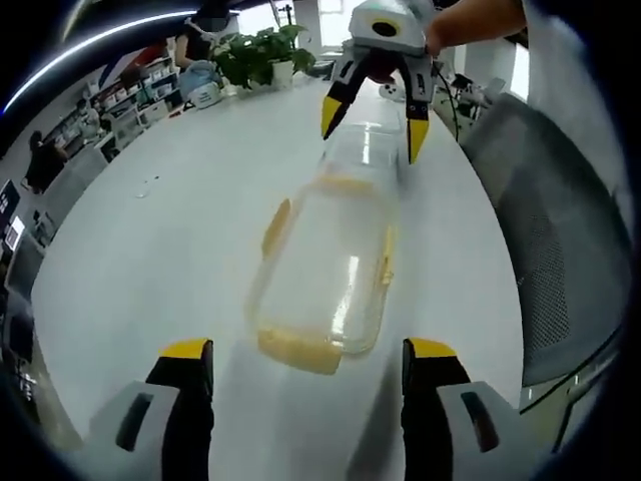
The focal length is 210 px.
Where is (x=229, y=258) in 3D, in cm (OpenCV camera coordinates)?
(-8.8, 1.5, 20.3)

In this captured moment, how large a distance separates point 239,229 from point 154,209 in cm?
18.6

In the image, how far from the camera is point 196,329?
15.9 centimetres

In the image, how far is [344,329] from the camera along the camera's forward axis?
0.16 m

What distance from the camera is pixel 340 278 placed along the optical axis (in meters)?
0.18

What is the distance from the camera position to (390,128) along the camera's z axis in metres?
0.36

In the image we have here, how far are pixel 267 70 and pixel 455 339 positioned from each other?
84.2 cm

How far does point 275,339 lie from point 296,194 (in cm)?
16.5

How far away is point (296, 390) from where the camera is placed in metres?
0.13

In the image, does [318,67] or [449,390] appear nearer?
[449,390]

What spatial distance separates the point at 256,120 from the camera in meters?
0.43

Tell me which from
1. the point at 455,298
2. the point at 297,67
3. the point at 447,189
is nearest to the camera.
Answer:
the point at 455,298

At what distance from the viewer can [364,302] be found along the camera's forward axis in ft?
0.55

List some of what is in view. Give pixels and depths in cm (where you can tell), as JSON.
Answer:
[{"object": "container", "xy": [324, 271], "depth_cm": 18.7}, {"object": "plant", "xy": [252, 55]}, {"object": "table", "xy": [150, 229], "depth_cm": 24.1}]

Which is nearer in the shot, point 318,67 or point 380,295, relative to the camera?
point 380,295

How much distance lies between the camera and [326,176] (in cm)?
26.8

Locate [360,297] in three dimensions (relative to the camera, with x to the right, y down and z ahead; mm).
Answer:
(36, 45, 170)

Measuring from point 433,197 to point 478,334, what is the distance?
172 mm
